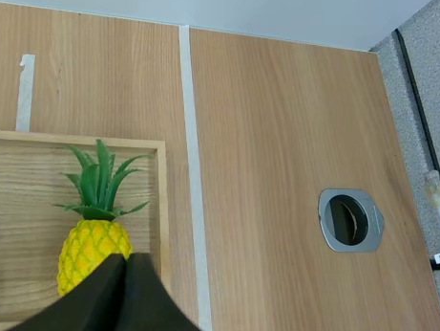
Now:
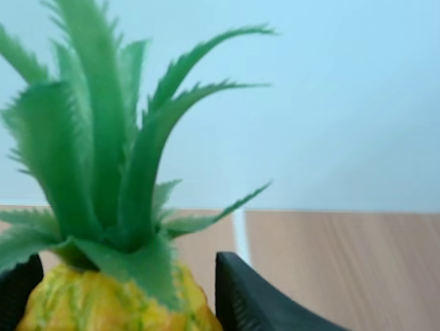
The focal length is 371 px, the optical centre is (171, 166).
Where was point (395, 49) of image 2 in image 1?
out of view
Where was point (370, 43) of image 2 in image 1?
out of view
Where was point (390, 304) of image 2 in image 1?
[304, 116]
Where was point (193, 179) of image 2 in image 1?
out of view
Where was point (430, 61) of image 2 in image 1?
out of view
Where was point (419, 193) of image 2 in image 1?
[346, 25]
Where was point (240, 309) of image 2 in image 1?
on the gripper
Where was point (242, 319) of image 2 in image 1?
on the gripper
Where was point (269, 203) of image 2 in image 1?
[213, 21]
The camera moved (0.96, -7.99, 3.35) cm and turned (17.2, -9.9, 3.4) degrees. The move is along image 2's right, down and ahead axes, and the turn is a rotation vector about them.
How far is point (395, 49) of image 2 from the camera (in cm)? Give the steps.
Match in image 1: out of view, so can't triangulate
Depth by eye ≈ 23.8 cm
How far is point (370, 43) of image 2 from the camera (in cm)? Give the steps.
Match in image 1: out of view, so can't triangulate
Depth by eye ≈ 23.4 cm
